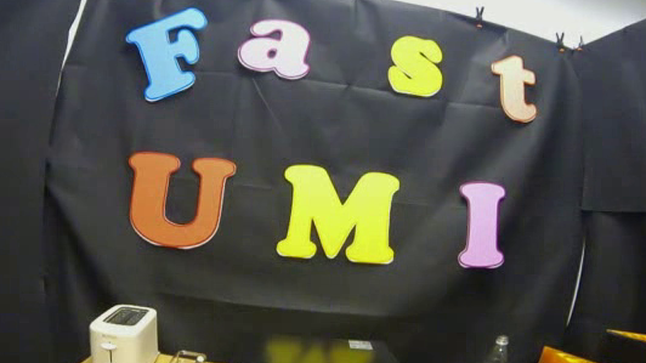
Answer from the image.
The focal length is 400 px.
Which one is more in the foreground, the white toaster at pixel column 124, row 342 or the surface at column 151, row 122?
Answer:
the white toaster at pixel column 124, row 342
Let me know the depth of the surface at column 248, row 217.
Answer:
roughly 1.044 meters
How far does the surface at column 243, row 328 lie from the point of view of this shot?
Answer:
roughly 0.980 meters
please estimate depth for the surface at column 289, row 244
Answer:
roughly 1.046 meters
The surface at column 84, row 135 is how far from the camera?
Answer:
roughly 0.969 meters
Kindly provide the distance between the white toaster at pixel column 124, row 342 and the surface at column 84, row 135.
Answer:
roughly 0.690 meters
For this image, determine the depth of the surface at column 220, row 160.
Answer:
roughly 1.055 meters
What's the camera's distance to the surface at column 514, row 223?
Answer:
roughly 1.090 meters
